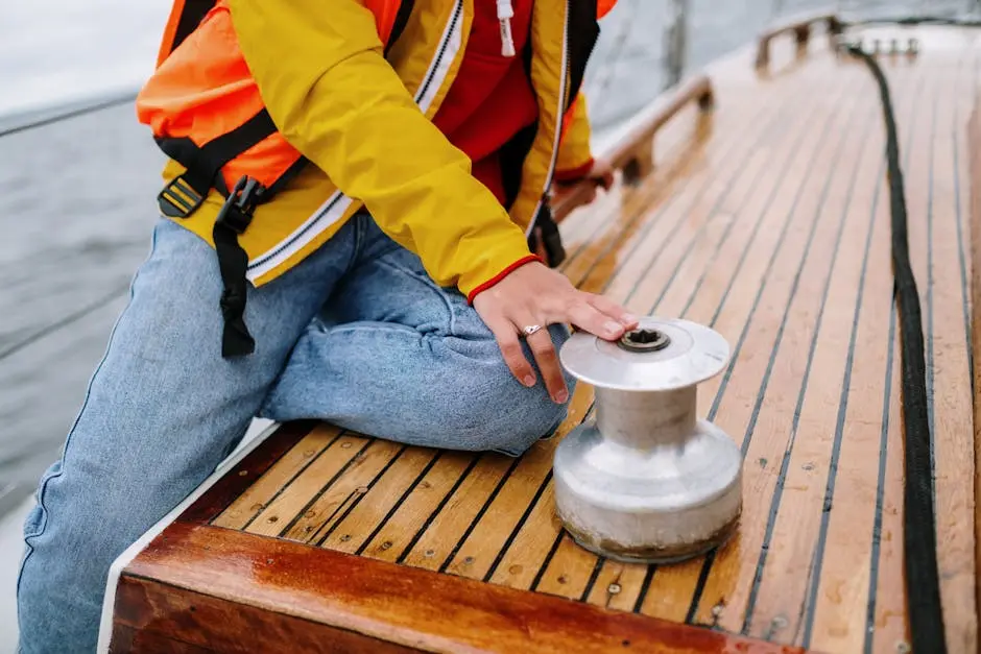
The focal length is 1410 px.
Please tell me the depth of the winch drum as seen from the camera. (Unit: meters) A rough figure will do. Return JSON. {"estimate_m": 1.2}
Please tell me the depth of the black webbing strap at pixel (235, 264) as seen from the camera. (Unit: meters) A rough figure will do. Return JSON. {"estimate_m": 1.4}
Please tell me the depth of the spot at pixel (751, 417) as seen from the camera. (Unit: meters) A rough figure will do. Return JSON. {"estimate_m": 1.4}
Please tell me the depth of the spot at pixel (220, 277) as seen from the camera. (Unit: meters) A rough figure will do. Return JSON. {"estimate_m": 1.4}
